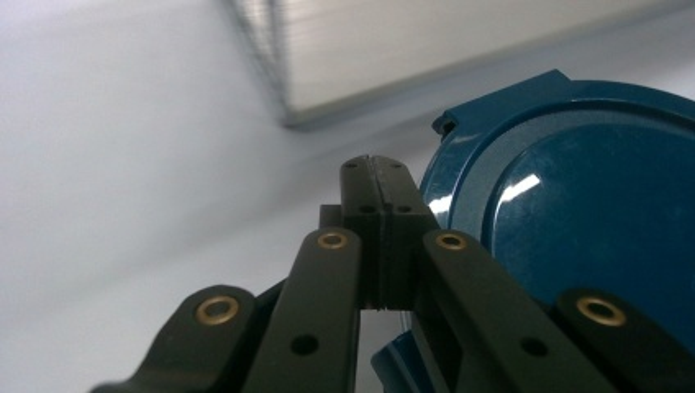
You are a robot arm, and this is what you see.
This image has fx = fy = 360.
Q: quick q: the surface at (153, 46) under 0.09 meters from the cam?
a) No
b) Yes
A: a) No
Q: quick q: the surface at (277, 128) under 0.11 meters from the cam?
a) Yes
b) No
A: b) No
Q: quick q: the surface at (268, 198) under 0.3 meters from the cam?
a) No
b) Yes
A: b) Yes
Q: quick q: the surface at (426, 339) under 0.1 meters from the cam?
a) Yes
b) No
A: a) Yes
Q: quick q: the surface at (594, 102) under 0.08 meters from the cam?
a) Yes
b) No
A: b) No
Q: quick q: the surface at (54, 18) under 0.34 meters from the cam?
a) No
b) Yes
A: b) Yes
